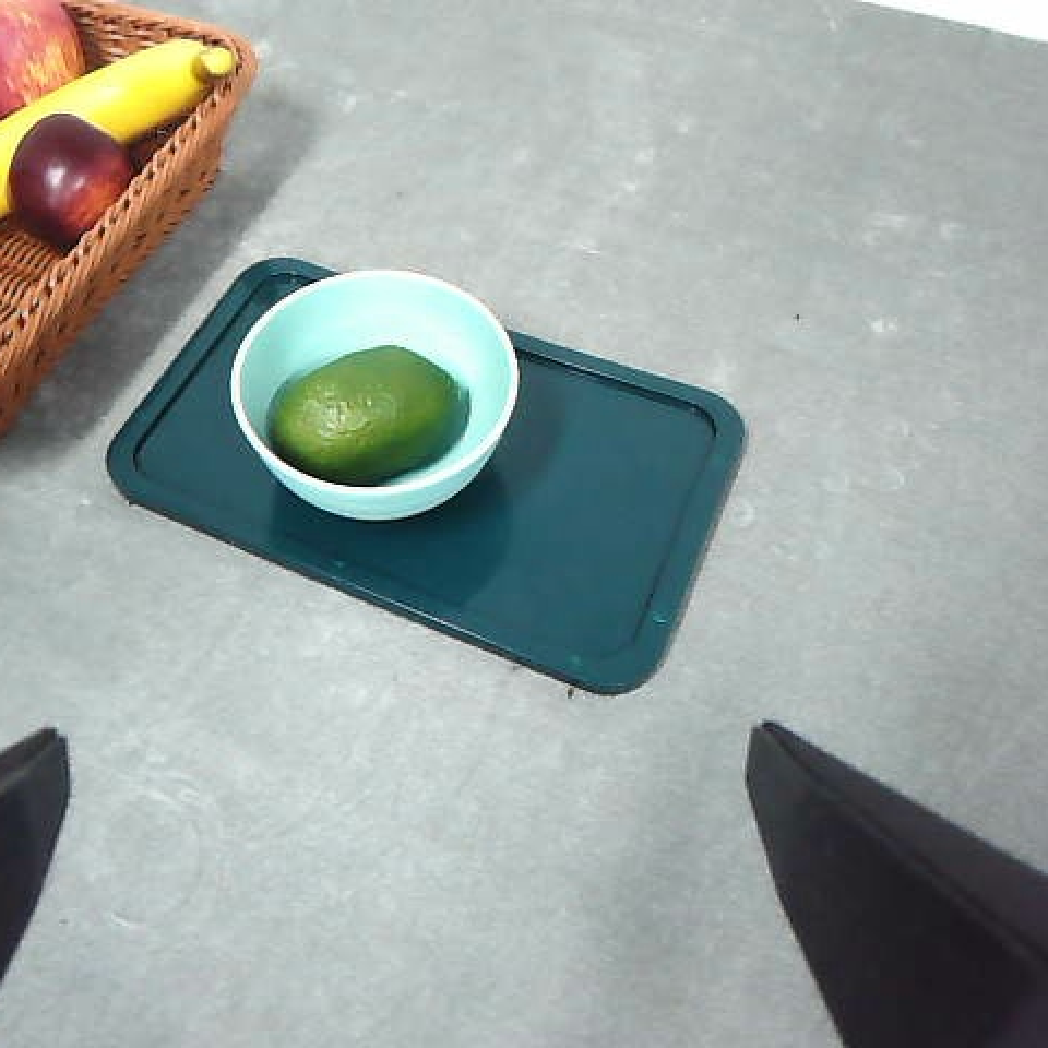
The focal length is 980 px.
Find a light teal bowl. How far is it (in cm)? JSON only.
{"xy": [374, 295], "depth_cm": 44.7}
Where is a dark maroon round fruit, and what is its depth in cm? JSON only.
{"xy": [68, 173], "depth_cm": 48.2}
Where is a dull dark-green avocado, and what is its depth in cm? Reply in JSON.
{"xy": [363, 413], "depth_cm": 41.4}
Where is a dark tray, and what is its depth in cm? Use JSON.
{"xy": [610, 536], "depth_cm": 43.6}
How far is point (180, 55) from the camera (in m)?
0.52
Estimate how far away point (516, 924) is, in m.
0.35
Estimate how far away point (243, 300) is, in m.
0.52
